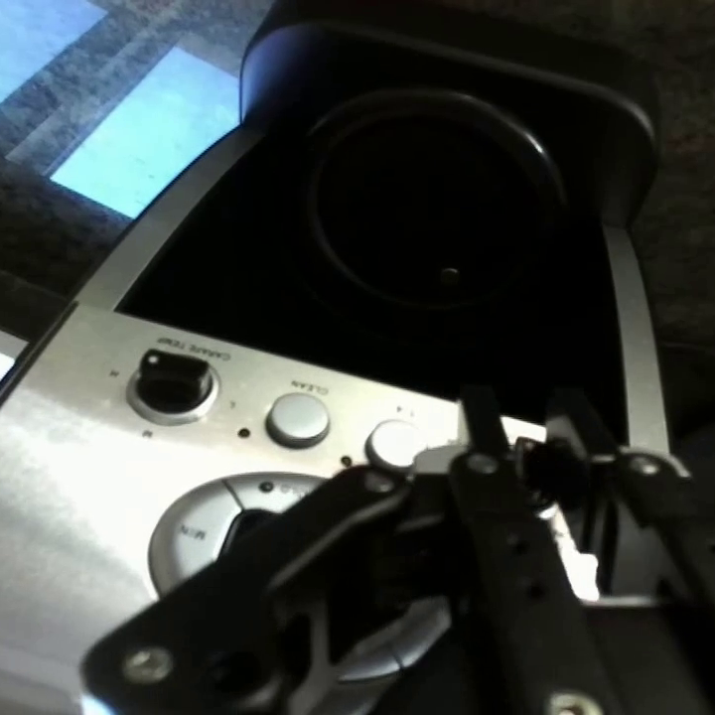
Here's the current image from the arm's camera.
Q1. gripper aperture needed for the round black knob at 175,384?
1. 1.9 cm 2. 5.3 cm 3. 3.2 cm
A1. 1.

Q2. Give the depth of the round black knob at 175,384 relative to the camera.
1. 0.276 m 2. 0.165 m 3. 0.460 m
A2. 2.

